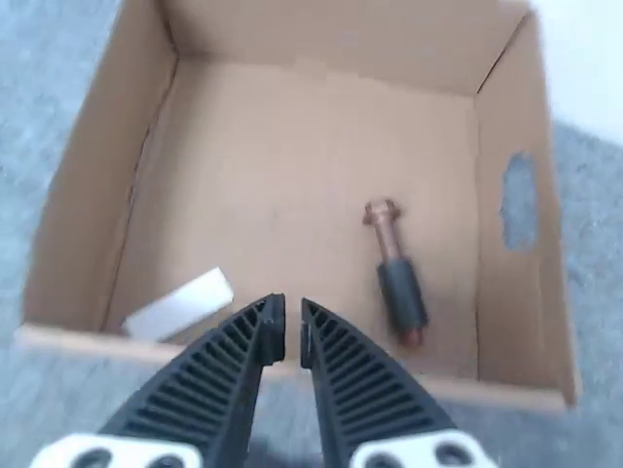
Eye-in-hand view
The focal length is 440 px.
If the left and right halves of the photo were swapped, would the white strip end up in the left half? no
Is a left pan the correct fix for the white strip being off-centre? yes
